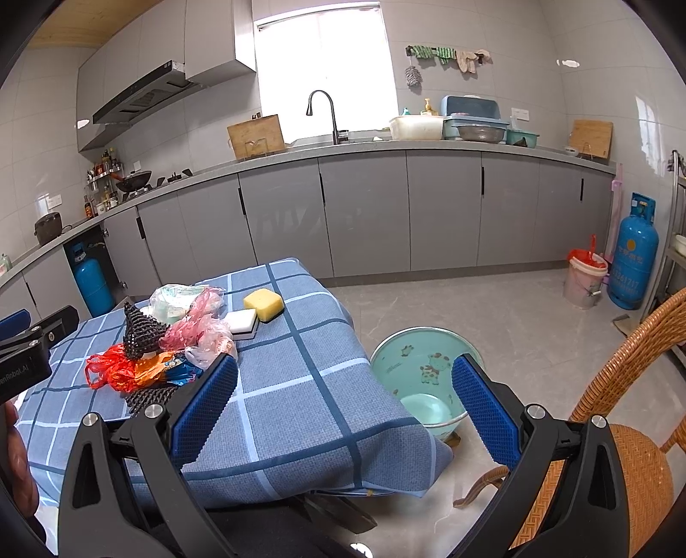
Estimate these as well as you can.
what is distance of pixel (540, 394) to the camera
The distance from the camera to pixel (540, 394) is 27.6 in.
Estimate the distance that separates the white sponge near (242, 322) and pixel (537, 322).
The distance separating the white sponge near (242, 322) and pixel (537, 322) is roughly 50.0 in.
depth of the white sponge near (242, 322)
From the lens, the white sponge near (242, 322) is about 16.5 in away.
